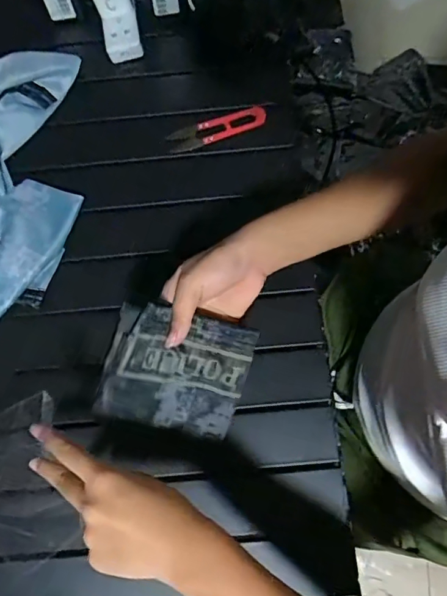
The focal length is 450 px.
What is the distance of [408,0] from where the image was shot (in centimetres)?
105.1

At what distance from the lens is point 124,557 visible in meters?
0.311

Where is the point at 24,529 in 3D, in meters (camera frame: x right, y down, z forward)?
(-0.191, 0.222, 0.433)

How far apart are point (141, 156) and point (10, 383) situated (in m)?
0.291

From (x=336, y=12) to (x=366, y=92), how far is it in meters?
0.240

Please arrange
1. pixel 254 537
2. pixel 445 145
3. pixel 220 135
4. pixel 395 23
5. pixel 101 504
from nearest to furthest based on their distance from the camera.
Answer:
pixel 101 504
pixel 254 537
pixel 220 135
pixel 445 145
pixel 395 23

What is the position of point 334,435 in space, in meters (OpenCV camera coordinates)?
(0.110, 0.136, 0.446)

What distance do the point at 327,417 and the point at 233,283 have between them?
177 mm

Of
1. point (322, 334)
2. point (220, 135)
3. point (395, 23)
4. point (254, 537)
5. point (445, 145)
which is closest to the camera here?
point (254, 537)

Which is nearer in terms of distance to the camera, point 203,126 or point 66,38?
point 203,126

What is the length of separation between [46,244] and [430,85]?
91.8 cm

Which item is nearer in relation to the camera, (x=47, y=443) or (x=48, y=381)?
(x=47, y=443)

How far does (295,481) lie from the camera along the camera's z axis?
43.9 centimetres

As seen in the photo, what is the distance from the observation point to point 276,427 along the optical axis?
0.450 m

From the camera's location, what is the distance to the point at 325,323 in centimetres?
48.3

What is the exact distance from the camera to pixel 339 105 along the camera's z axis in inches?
35.68

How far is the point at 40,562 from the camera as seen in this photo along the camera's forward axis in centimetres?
42.9

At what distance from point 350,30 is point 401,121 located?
0.915 feet

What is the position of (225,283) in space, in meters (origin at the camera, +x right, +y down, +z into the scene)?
(0.002, -0.012, 0.375)

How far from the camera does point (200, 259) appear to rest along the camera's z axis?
365 millimetres

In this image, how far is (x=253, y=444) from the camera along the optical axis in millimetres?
447

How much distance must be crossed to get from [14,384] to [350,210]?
1.223 feet
